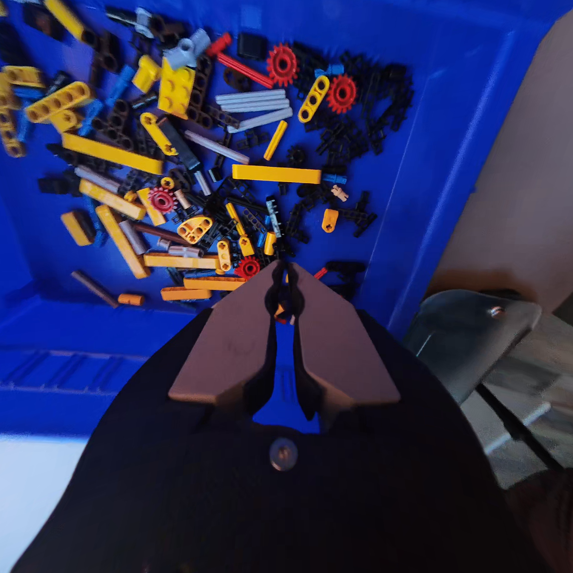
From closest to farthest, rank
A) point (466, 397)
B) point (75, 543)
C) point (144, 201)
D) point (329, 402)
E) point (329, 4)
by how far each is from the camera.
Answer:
1. point (75, 543)
2. point (329, 402)
3. point (329, 4)
4. point (144, 201)
5. point (466, 397)

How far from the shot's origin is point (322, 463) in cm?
4.8

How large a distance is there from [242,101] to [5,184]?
6.39 inches

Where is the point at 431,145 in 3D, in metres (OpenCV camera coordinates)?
(0.081, -0.078, 0.134)

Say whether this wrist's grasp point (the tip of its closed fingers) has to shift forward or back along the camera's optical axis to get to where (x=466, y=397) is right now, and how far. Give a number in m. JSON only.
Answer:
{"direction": "forward", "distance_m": 0.112}

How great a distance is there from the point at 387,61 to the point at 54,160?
20.6 centimetres

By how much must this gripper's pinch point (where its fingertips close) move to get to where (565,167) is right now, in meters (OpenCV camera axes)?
(0.195, -0.069, 0.016)

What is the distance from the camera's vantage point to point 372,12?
101 millimetres

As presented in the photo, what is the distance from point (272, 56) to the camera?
126 millimetres

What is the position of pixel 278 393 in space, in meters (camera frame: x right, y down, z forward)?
(-0.005, 0.070, 0.158)

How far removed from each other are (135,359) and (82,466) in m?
0.127

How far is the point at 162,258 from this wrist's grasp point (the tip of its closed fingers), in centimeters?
9.3

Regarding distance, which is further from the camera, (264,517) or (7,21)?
(7,21)

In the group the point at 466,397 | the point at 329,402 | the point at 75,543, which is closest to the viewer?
the point at 75,543

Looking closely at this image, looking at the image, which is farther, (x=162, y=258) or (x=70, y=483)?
(x=162, y=258)

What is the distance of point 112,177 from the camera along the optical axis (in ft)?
0.512

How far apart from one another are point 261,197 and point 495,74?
12.8 cm

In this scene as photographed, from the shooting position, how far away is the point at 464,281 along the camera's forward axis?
0.208 meters

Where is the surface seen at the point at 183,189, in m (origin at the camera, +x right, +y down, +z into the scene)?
(-0.068, -0.064, 0.157)

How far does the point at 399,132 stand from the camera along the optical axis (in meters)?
0.152

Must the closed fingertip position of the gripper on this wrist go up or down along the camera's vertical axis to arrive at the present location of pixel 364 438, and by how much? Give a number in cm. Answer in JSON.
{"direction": "down", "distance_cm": 4.8}

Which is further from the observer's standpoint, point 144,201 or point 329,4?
point 144,201

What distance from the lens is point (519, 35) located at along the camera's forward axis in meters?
0.097

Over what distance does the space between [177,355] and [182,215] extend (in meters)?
0.122

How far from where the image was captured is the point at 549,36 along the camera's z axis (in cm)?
13.6

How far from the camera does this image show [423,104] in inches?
5.59

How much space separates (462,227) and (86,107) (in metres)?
0.262
